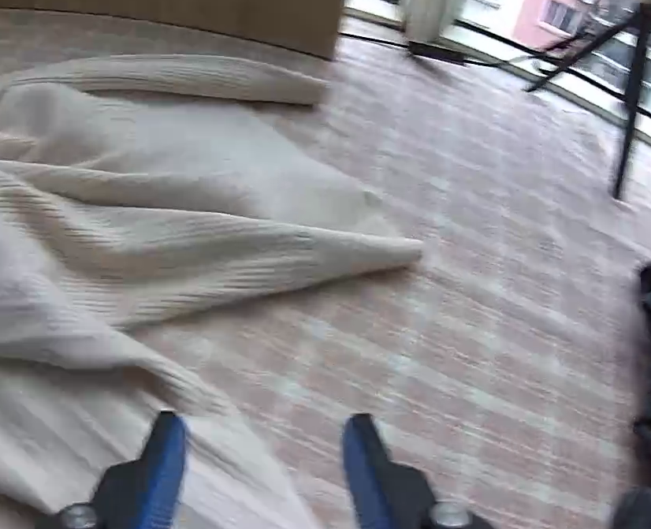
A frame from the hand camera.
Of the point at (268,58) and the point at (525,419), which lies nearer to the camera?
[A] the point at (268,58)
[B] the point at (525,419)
B
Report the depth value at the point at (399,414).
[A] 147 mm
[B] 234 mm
B
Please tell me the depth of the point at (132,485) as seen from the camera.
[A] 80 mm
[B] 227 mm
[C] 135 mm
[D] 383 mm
A
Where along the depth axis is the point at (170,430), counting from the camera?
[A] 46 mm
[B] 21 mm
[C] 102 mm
C
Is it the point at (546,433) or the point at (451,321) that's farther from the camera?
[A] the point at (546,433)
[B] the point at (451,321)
B
